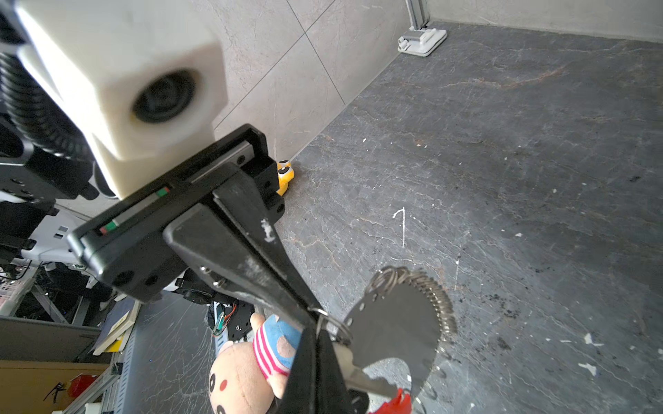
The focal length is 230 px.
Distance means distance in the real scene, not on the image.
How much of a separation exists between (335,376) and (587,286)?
331mm

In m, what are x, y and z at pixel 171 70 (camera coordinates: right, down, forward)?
(-0.033, -0.029, 0.053)

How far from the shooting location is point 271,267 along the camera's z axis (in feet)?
0.350

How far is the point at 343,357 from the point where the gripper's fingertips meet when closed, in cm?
2.6

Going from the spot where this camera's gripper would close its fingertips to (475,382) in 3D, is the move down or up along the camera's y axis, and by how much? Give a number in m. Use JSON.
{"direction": "down", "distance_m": 0.131}

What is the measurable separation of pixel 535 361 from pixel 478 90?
1.323 feet

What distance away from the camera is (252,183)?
117mm

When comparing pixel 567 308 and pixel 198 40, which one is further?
pixel 567 308

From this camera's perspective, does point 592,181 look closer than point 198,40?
No

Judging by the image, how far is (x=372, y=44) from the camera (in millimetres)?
648

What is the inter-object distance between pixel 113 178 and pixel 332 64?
668mm

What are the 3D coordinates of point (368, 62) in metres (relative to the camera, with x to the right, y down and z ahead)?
(0.149, -0.396, 0.674)

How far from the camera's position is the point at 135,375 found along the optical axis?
60.5cm

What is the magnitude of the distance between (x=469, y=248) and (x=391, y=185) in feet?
0.549

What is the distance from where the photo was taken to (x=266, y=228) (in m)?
0.111

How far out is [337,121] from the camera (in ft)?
2.060

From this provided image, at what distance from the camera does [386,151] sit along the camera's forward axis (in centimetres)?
48.1

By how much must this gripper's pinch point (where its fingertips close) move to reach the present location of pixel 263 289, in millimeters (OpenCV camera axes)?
(-23, -16, 8)

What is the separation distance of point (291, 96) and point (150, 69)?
0.654 metres

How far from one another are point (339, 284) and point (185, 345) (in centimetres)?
42.4

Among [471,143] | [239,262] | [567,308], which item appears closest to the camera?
[239,262]

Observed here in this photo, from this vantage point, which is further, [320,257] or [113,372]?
[113,372]

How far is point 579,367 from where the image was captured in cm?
22.3

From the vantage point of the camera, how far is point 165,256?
11.1 centimetres

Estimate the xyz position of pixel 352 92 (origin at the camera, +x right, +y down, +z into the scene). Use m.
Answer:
(0.105, -0.328, 0.705)

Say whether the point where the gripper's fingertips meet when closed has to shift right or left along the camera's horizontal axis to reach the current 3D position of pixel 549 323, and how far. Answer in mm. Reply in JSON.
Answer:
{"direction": "right", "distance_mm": 248}

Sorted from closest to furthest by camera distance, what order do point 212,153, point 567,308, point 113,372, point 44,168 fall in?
point 212,153 < point 44,168 < point 567,308 < point 113,372
